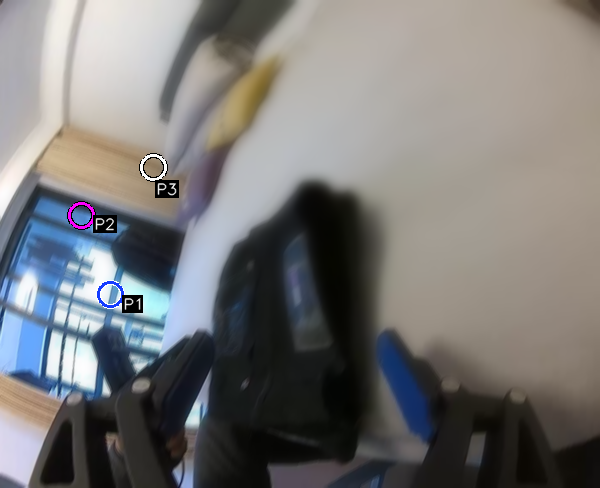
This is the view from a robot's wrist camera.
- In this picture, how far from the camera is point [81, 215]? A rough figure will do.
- 2.0 m.
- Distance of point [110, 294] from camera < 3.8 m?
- Yes
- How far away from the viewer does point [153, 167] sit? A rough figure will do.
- The camera is 2.4 m from point [153, 167].
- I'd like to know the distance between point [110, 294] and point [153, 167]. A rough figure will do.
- Close to 1.4 m.
